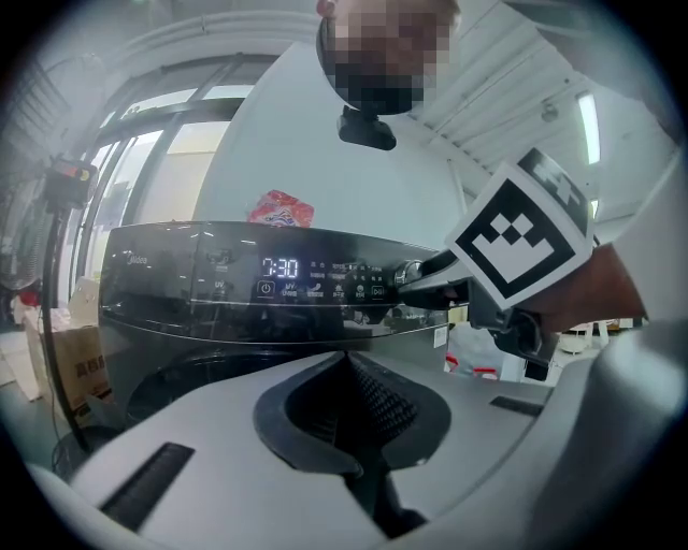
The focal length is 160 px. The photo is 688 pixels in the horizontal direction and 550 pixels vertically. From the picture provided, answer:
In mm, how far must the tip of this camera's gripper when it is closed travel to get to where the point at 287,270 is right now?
119

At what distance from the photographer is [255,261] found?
6.78 inches

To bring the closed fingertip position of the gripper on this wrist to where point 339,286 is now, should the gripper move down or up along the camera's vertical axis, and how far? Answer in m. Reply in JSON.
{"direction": "up", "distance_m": 0.038}

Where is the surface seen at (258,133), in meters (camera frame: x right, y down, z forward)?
(-0.666, -1.085, 0.927)

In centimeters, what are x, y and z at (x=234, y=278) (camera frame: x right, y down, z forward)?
(-12.3, 0.5, 16.2)

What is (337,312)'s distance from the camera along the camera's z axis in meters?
0.195

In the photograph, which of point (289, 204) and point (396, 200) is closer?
point (289, 204)

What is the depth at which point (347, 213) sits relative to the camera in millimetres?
1132

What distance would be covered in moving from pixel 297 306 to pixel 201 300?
111 millimetres

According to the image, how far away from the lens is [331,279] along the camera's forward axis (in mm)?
199

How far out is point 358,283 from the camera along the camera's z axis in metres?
0.211

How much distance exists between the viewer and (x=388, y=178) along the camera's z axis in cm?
129.9

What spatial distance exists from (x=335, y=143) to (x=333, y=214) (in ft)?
2.237

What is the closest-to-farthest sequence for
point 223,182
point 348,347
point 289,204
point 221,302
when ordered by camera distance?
point 221,302
point 348,347
point 289,204
point 223,182

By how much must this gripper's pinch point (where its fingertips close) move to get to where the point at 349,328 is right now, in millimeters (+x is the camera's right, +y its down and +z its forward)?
(-2, 15, 89)

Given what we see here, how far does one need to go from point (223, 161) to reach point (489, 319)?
4.773 ft

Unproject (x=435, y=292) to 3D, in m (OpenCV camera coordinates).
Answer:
(0.094, 0.019, 0.155)

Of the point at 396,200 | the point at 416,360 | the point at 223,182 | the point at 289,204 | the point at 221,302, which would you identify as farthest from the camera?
the point at 396,200

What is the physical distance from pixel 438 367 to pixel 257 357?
31.1 cm

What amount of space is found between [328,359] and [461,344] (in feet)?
5.234

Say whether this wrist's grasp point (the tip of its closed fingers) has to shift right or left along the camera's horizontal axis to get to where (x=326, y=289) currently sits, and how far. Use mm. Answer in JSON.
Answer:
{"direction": "left", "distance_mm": 31}

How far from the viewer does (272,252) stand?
0.180 meters

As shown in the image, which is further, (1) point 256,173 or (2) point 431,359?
(1) point 256,173

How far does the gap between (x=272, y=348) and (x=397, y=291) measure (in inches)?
7.20

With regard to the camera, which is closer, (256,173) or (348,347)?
(348,347)

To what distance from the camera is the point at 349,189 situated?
115.3cm

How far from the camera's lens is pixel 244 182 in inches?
34.92
